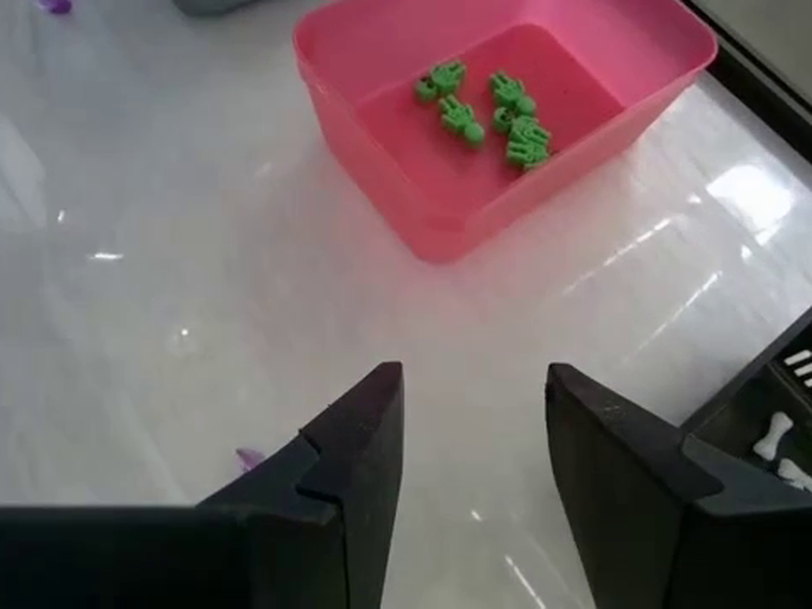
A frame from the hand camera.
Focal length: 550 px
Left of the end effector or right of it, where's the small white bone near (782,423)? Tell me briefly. Looks like right.
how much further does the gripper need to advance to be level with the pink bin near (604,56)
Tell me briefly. Roughly 266 mm ahead of the tips.
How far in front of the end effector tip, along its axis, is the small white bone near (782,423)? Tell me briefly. 134 mm or so.
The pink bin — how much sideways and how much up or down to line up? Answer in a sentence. It needs 91 mm to the right and 77 mm up.
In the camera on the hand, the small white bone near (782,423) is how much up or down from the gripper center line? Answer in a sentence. Jog 95 mm down.
